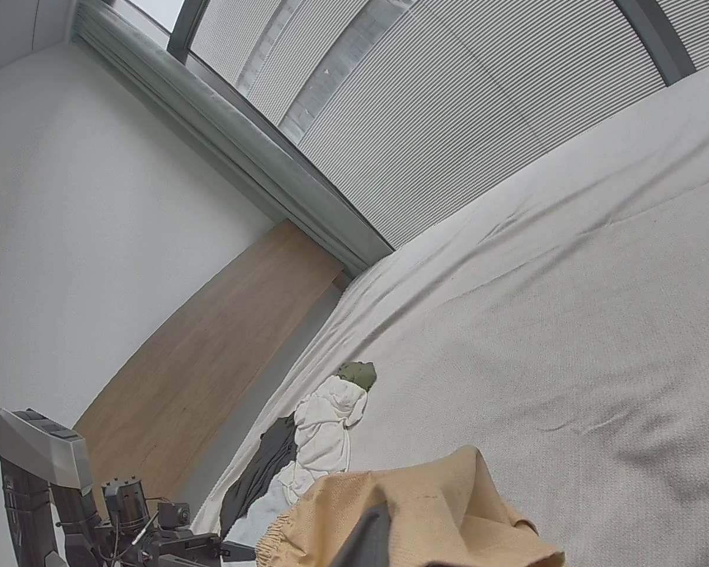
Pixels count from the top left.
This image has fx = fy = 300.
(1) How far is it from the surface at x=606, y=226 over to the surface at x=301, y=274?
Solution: Estimated: 1.258 metres.
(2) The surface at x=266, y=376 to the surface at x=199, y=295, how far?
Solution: Approximately 0.414 metres.
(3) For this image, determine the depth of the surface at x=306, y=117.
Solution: 1.381 metres from the camera.
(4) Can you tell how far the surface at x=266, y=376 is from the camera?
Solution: Estimated at 1.171 metres.
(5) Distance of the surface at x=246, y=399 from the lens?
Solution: Close to 1.078 metres.
